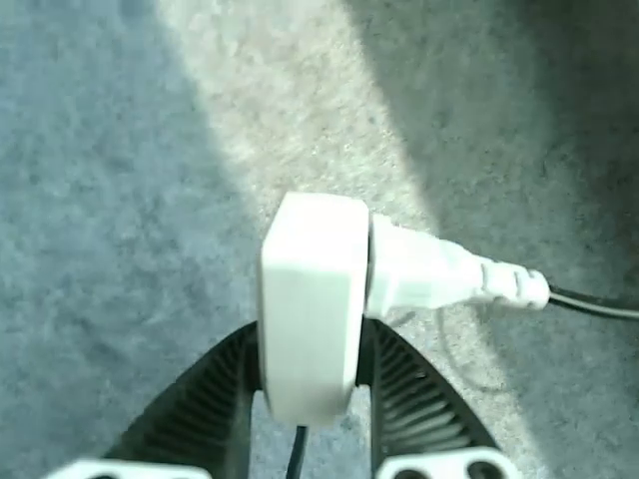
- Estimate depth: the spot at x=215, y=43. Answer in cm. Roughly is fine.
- The depth is 18 centimetres.
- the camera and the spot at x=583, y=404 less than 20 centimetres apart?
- No.
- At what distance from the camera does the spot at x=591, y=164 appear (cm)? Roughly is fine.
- Roughly 26 centimetres from the viewpoint.
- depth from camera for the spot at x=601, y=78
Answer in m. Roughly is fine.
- About 0.26 metres from the camera.
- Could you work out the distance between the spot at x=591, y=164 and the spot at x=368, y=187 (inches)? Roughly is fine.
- I'd say 6 inches.
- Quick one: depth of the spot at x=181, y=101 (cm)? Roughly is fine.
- 18 centimetres, roughly.
